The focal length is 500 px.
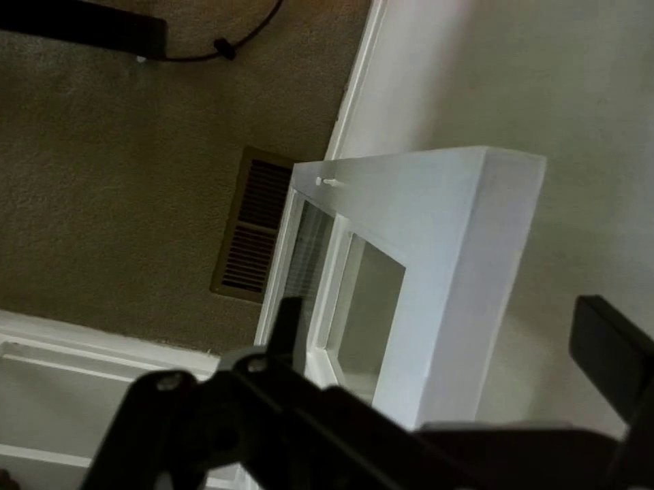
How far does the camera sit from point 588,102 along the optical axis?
30.6cm

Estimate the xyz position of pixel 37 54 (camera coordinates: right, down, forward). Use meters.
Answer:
(-0.580, -0.382, 1.032)

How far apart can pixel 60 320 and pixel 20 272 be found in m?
0.129

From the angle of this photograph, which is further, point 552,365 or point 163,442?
point 552,365

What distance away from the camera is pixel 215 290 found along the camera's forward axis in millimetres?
1166

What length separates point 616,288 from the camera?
245mm

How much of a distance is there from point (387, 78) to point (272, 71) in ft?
1.109

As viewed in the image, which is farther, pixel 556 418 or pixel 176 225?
pixel 176 225

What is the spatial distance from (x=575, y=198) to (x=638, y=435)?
241mm

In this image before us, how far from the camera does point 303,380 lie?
0.354ft

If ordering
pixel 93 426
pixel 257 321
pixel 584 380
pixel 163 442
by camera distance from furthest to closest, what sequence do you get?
pixel 257 321 > pixel 93 426 > pixel 584 380 > pixel 163 442

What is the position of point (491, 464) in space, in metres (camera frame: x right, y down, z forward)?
(0.028, 0.038, 0.085)

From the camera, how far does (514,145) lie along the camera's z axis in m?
0.382

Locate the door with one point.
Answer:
[426,232]

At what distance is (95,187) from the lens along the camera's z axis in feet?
3.565

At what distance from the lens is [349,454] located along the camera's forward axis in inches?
3.18

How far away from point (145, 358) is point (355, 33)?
2.765 feet

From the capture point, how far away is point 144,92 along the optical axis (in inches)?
42.22
